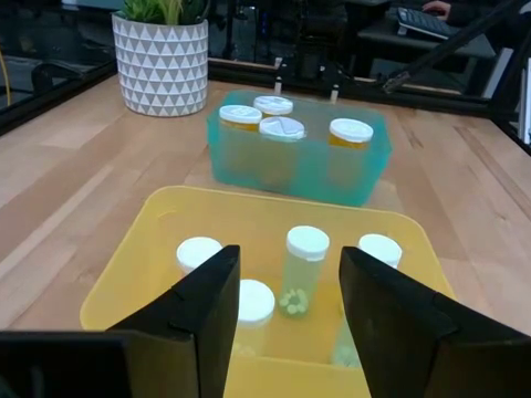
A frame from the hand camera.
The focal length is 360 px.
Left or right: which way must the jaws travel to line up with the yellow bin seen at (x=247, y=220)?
left
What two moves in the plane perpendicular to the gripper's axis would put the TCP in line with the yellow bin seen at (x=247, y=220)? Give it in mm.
19mm left, 47mm down
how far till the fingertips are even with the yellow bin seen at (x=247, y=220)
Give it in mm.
approx. 148mm
